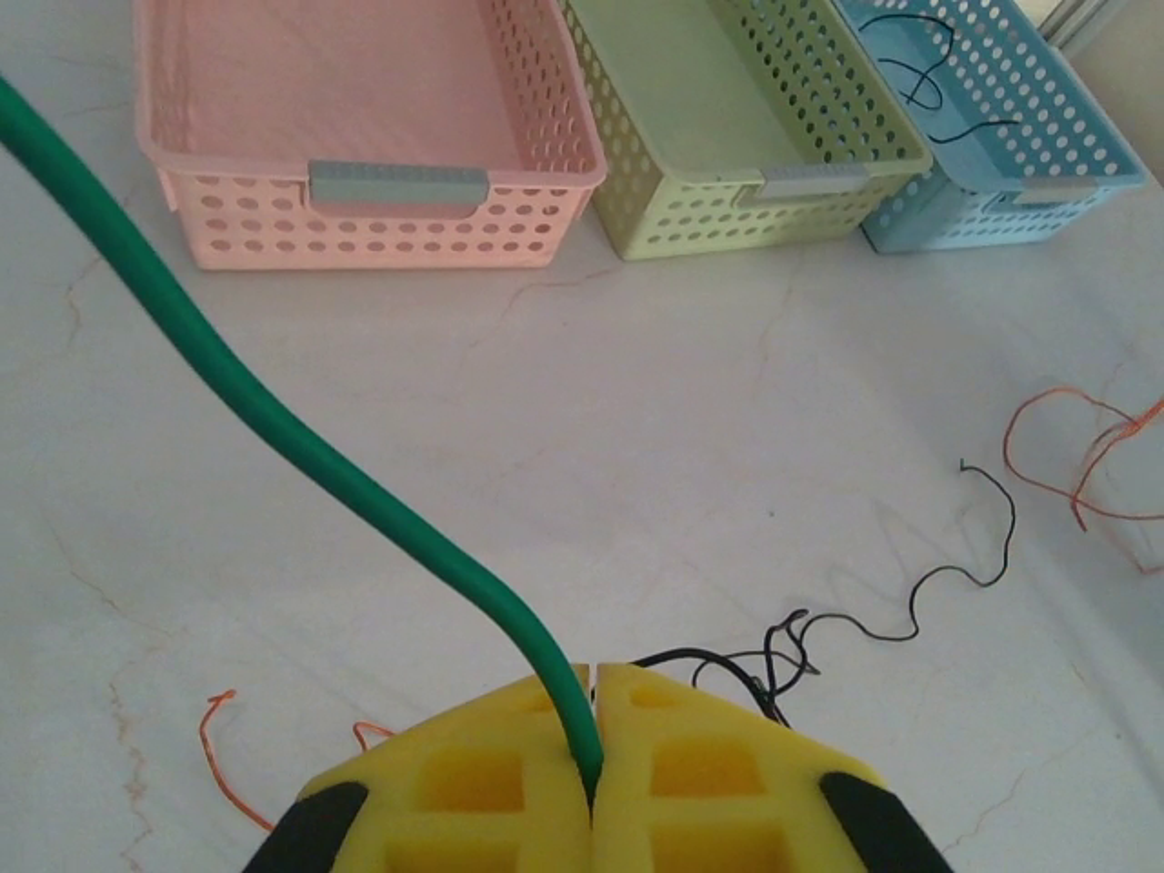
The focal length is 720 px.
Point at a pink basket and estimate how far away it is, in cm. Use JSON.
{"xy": [321, 135], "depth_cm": 41.8}
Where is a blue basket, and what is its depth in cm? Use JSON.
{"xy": [1004, 182], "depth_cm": 46.7}
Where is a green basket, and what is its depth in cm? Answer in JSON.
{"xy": [753, 128], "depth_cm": 54.5}
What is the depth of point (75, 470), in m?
0.303
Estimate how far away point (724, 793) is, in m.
0.070
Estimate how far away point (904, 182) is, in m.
0.464
